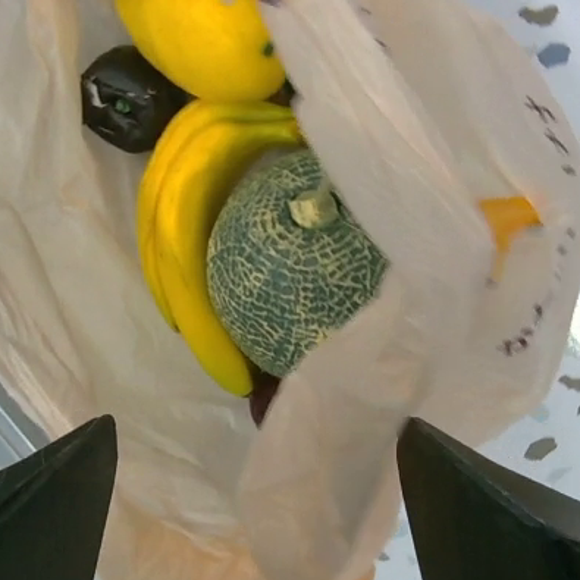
Q1. Picture this frame reflected across its horizontal center line. On which side of the dark plum, right or left, does the melon land? Answer in JSON.
A1. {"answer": "right"}

Q2. To slide the dark plum to the nearest side edge of the photo, which way should it move, right or left? Answer in JSON.
A2. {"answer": "left"}

